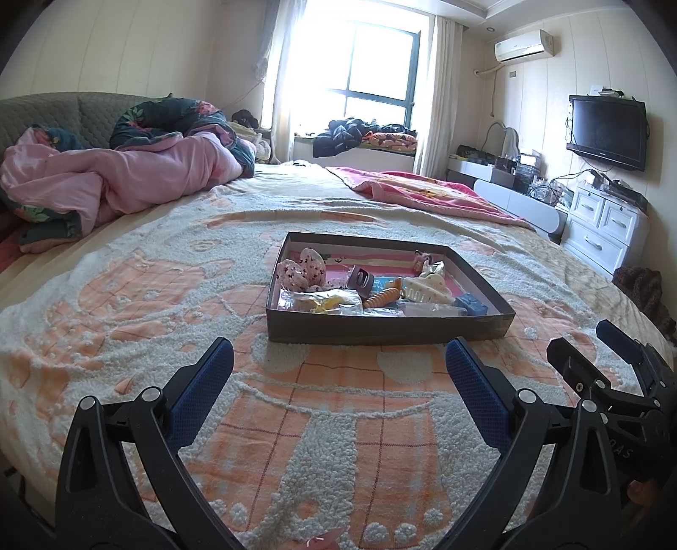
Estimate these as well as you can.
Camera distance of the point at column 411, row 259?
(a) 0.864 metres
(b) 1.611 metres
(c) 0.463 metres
(c)
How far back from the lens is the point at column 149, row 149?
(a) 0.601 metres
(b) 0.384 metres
(a)
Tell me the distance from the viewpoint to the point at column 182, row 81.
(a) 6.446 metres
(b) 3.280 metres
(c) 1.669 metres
(c)
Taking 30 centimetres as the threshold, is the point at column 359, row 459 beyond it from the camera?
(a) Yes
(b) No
(b)
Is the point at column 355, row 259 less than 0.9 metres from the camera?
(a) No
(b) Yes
(b)
